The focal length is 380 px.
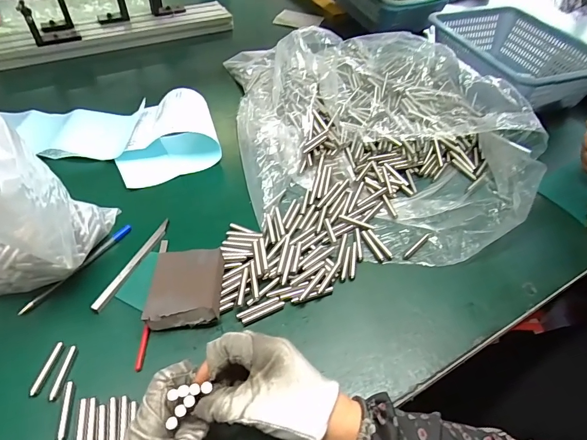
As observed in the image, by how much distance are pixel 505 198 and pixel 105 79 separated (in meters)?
0.843

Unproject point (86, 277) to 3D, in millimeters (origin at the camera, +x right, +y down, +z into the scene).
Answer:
(-233, 65, 439)

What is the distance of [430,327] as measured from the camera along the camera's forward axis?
1.325 feet

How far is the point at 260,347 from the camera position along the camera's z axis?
28.8cm

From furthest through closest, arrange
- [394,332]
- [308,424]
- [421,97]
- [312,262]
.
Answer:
[421,97] → [312,262] → [394,332] → [308,424]

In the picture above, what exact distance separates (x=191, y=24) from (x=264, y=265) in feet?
2.446

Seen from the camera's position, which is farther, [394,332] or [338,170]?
[338,170]

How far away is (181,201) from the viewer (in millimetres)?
537

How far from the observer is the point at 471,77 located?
57.3 centimetres

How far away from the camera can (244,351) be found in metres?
0.286

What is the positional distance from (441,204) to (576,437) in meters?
0.413

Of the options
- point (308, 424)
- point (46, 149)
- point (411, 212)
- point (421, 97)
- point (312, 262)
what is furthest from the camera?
point (421, 97)

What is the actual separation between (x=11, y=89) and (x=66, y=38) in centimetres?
15.2

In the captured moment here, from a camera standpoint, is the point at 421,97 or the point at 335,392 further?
the point at 421,97

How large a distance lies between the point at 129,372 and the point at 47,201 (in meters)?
0.174

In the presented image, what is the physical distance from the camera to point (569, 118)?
0.741 metres

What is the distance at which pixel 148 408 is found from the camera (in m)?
0.278

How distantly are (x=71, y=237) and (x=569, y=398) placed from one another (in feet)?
2.312

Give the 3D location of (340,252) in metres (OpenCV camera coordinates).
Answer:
(0.059, 0.039, 0.464)

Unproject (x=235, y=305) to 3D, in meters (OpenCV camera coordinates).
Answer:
(-0.061, 0.091, 0.408)

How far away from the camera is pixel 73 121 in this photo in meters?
0.614

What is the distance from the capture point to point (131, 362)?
37.5 centimetres

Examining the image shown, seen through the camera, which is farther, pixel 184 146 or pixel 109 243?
pixel 184 146
